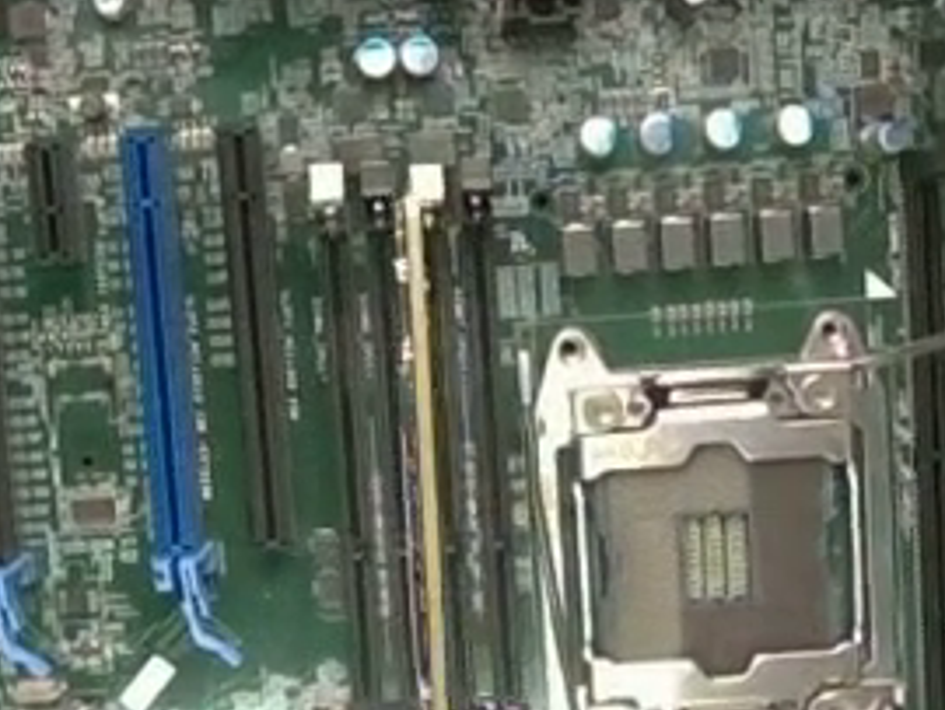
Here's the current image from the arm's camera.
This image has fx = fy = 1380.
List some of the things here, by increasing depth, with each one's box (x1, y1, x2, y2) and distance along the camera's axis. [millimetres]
black RAM slot: [24, 136, 88, 262]; 286 mm
blue expansion slot: [119, 129, 242, 668]; 286 mm
black RAM slot: [217, 126, 298, 549]; 288 mm
black RAM slot: [455, 189, 522, 700]; 296 mm
black RAM slot: [318, 206, 413, 700]; 299 mm

